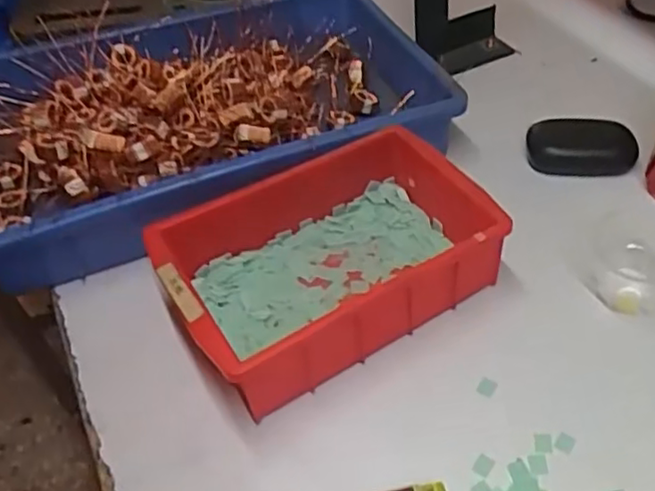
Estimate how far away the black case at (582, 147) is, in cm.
55.6
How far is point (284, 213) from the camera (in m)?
0.403
